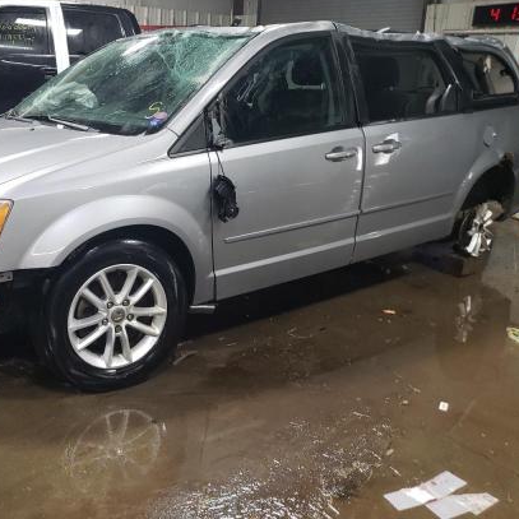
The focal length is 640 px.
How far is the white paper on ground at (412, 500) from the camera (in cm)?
217.0
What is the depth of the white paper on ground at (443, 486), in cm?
224.4
